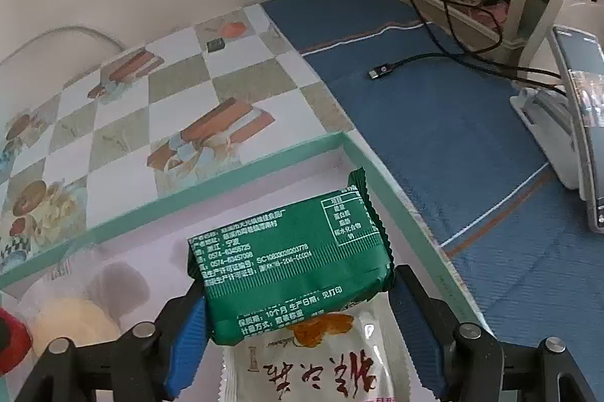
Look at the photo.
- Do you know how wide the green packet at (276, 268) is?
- 1.5 in
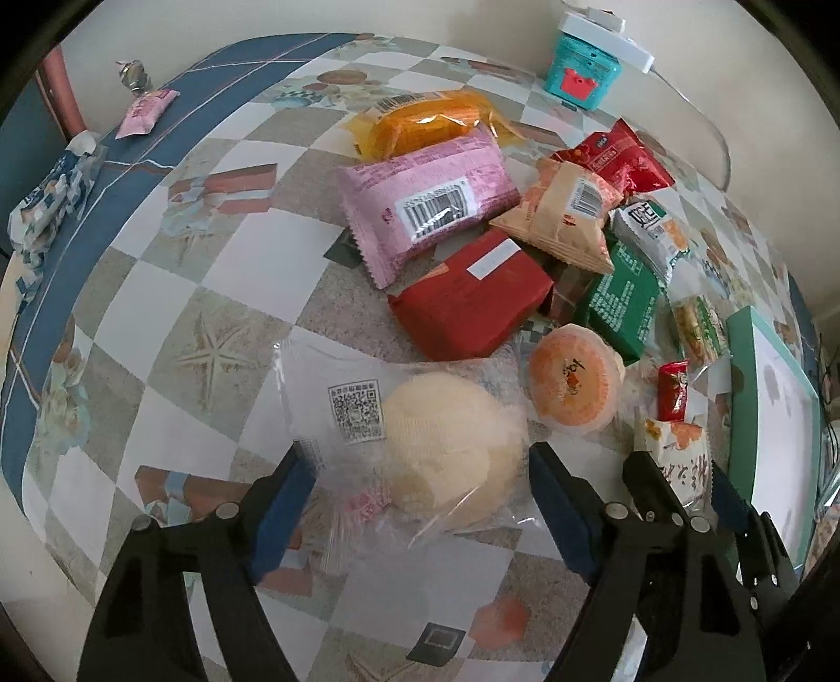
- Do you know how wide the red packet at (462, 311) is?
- 1.7 in
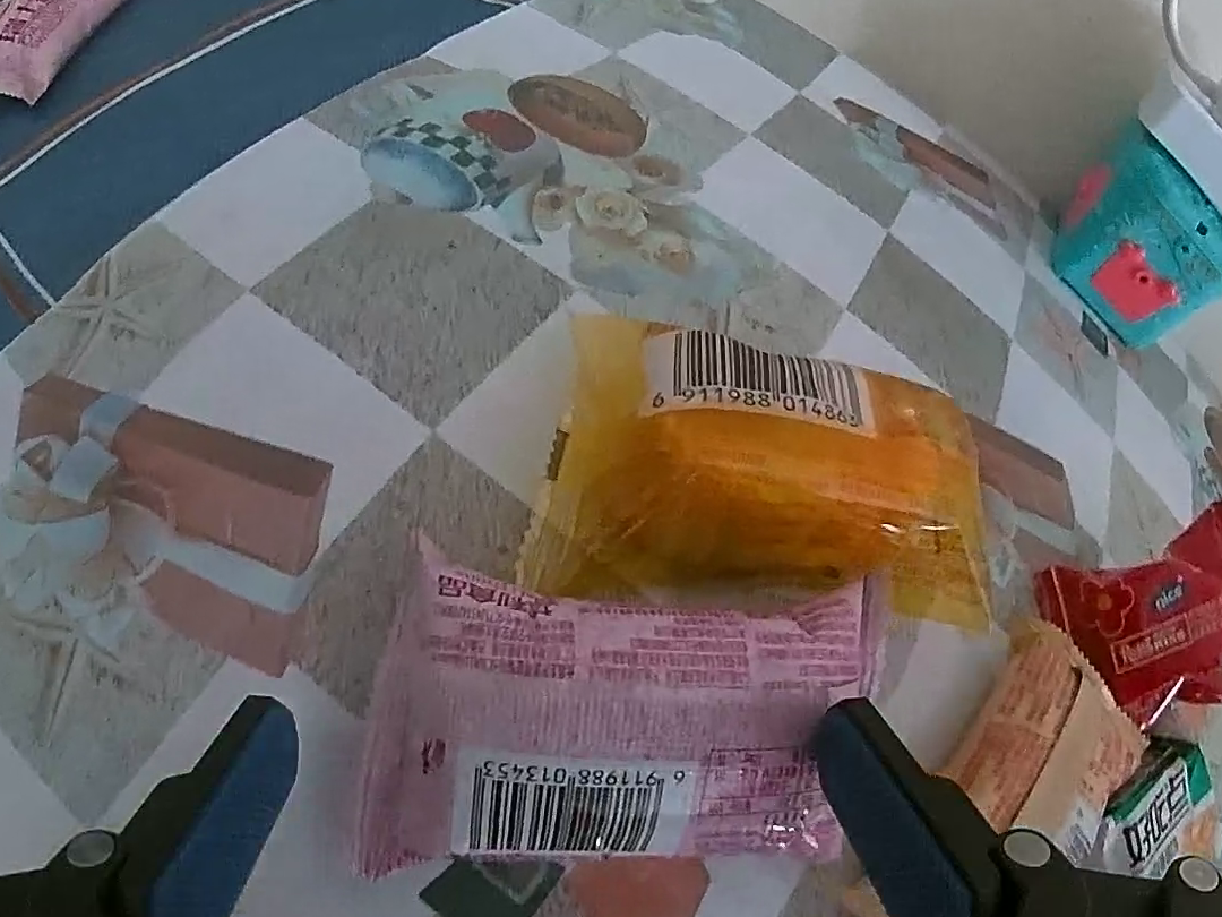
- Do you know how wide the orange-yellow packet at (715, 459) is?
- 2.0 in
